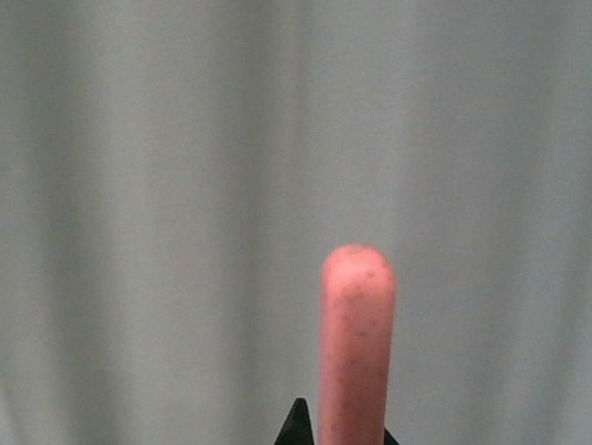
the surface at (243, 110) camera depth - 429 millimeters
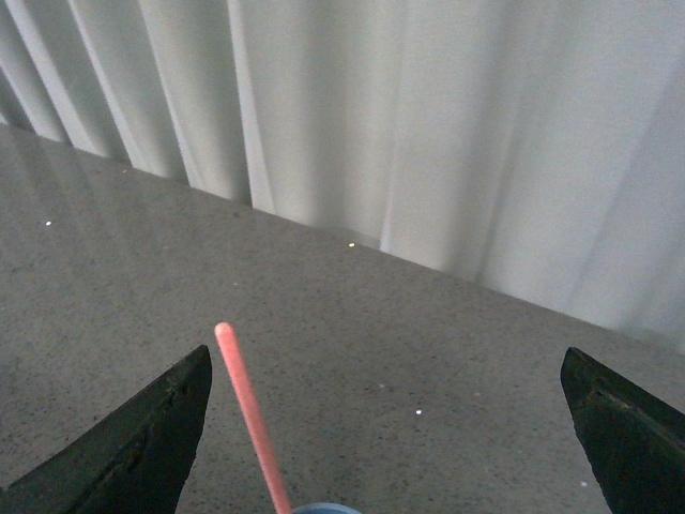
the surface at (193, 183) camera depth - 664 millimeters
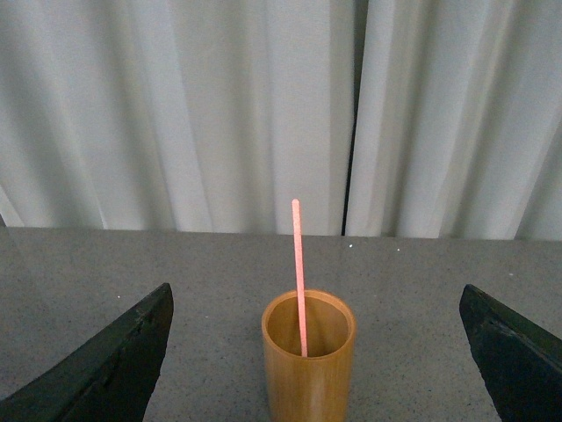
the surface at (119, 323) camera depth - 80 millimeters
